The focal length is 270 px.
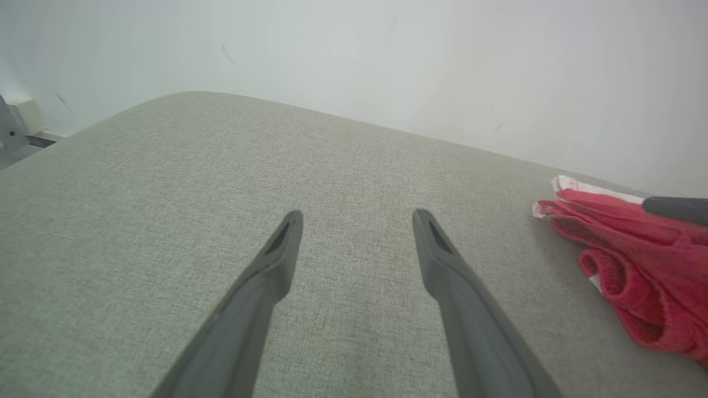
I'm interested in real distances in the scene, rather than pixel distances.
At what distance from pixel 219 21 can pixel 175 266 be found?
56.2cm

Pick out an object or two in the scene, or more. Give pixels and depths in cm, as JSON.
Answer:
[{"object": "garment", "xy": [636, 260], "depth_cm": 18.7}]

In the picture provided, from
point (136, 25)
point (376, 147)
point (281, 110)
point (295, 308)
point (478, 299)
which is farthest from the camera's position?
point (136, 25)

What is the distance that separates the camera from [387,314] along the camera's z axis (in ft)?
0.569

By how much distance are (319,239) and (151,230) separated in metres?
0.123

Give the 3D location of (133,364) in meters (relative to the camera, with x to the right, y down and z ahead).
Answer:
(-0.116, 0.081, 0.134)

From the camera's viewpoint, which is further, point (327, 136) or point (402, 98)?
point (402, 98)

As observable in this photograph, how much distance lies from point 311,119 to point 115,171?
9.22 inches

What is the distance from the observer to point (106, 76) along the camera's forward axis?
610 millimetres

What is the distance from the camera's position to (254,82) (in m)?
0.583

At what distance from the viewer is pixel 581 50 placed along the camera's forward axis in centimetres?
47.4

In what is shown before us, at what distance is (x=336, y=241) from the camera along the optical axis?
0.687ft

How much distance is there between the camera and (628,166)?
584 mm

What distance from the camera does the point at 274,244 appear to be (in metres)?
0.091

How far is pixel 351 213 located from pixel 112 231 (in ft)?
0.588

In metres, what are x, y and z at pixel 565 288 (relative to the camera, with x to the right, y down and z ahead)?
(0.170, 0.063, 0.210)

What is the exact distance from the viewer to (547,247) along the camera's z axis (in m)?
0.242

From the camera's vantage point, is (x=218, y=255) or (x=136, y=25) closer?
(x=218, y=255)
